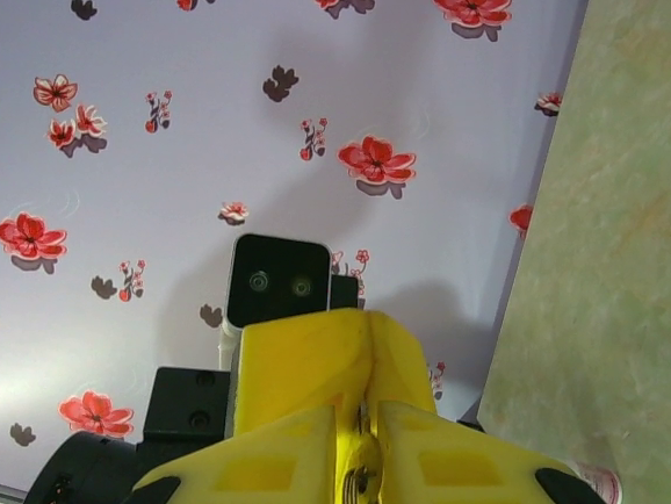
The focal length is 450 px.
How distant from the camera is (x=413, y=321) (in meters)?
0.69

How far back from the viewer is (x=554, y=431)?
0.41 meters

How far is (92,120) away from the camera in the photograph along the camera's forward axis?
0.71 m

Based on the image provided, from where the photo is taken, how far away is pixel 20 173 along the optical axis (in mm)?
716

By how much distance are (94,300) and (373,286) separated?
0.44 meters

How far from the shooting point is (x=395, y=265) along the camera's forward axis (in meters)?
0.69

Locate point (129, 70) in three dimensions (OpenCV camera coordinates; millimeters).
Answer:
(-321, -284, 706)

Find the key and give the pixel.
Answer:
(362, 481)

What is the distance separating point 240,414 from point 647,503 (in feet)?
1.01

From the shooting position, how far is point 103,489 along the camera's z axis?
0.621 ft

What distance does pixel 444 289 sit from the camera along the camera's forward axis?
684mm

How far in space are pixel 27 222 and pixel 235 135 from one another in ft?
1.17

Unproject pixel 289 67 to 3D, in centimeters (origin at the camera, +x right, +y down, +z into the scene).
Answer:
(-7.0, -28.2, 69.0)

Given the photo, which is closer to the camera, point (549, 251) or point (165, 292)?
point (549, 251)

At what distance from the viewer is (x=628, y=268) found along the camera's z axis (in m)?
0.35

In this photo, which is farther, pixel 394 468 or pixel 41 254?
pixel 41 254

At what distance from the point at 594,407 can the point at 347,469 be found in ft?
1.11

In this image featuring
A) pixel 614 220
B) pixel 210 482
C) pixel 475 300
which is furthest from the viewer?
pixel 475 300
